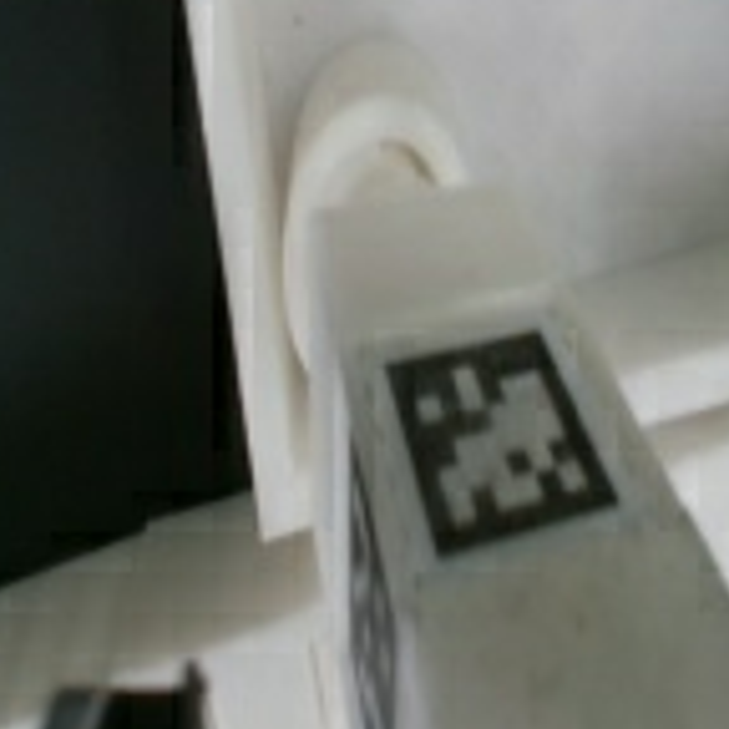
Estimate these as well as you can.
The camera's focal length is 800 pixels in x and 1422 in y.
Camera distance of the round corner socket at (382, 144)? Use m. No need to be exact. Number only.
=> 0.13
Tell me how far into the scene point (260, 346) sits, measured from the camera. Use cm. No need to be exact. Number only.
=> 14
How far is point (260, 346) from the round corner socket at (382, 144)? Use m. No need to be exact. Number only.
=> 0.03
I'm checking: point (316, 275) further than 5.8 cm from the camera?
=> yes
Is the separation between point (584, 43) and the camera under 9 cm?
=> no
